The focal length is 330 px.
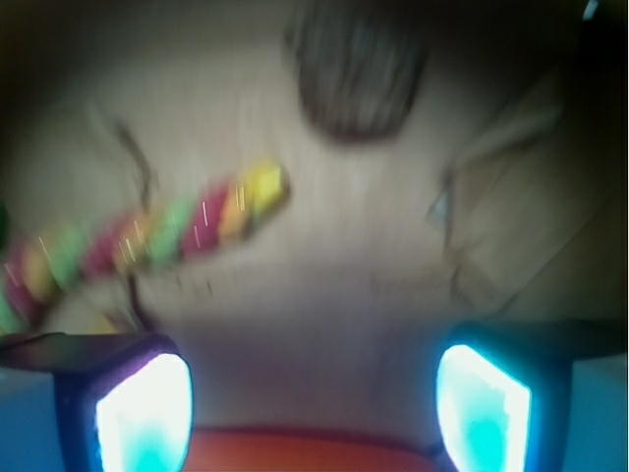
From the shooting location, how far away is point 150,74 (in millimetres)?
110

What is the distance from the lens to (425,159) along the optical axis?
106 millimetres

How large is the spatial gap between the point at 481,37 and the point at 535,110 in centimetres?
3.0

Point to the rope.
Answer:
(148, 236)

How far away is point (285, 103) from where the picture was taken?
0.108 meters

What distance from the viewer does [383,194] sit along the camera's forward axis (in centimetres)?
10.7

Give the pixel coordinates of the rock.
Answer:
(356, 74)

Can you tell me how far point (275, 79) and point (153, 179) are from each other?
5.4cm

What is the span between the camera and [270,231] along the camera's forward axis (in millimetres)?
110

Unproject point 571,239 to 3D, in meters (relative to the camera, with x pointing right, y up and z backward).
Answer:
(0.089, 0.000, -0.100)

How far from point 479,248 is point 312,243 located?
5.5 centimetres

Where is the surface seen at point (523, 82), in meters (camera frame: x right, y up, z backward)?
(0.074, 0.052, -0.100)

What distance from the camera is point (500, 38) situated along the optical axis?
3.92 inches

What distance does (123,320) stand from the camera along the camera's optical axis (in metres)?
0.116

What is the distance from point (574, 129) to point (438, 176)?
0.048m

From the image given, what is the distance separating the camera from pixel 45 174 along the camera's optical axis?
0.381 feet
